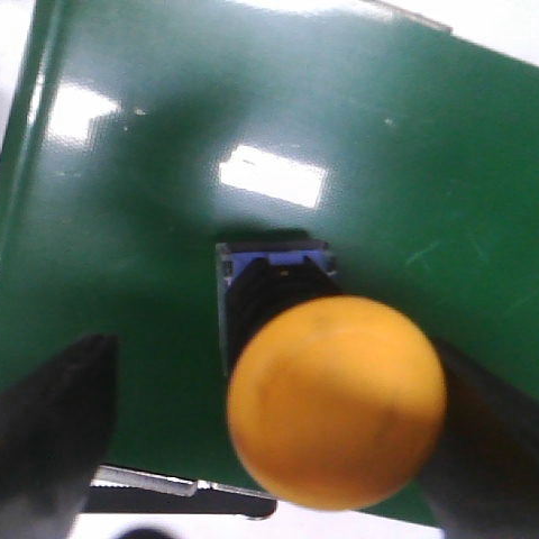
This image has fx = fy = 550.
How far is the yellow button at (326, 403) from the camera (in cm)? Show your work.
Actual span ≈ 3.8 cm
Edges: (228, 403), (445, 403)
Span in pixels = 445 − 228 = 217 px
Depth = focal length × actual span / span in pixels = 550 × 3.8 / 217 = 9.6 cm
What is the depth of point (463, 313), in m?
0.18
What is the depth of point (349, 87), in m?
0.16
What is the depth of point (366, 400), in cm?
9.1
